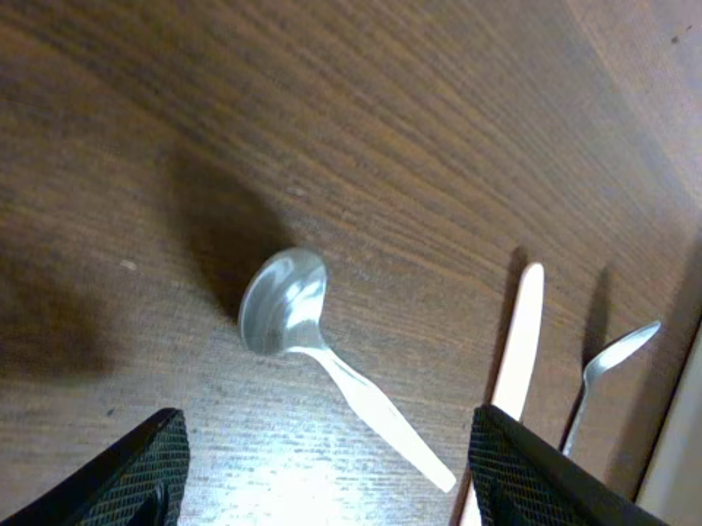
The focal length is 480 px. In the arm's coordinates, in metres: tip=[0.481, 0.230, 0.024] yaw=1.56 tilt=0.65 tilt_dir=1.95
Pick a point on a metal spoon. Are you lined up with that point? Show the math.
Metal spoon: at (277, 323)
Where the gripper would land if lowered straight down: (252, 370)
Error right in the image ≈ 0.001 m
Error up in the image ≈ 0.016 m
Image right, in the arm's axes = (cos(yaw), sin(yaw)) = (cos(1.56), sin(1.56)) = (0.011, 1.000)
Image up, in the arm's axes = (-sin(yaw), cos(yaw)) = (-1.000, 0.011)
Move = error right × image right + error up × image up = 0.001 × (0.011, 1.000) + 0.016 × (-1.000, 0.011) = (-0.016, 0.001) m
New position = tip + move = (0.481, 0.230) + (-0.016, 0.001) = (0.465, 0.231) m
Length of the move = √((-0.016)² + 0.001²) = 0.016 m
Lined up (within 0.02 m)? 0.016 < 0.02, so yes
